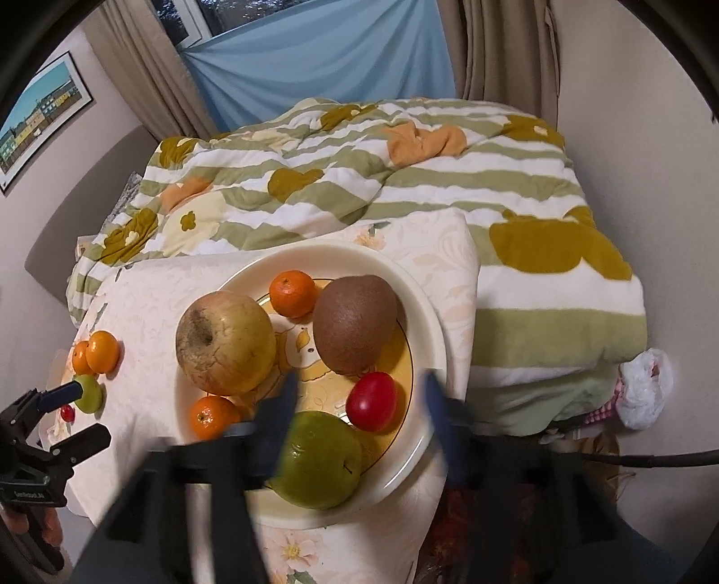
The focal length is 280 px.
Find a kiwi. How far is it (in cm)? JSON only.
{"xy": [355, 324], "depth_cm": 15.5}
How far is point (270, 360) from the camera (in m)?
0.170
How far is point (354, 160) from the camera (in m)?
0.569
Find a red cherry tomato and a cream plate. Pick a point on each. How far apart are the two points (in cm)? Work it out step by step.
Red cherry tomato: at (372, 401), depth ≈ 14.0 cm
Cream plate: at (432, 324), depth ≈ 15.3 cm
Difference across the image ≈ 5.3 cm
Depth difference = 15.3 − 14.0 = 1.3 cm
Straight-line distance = √(difference across the image² + depth difference²) = √(5.3² + 1.3²) = 5.5 cm
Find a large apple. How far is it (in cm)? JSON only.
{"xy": [225, 342], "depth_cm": 14.7}
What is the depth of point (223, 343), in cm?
14.6
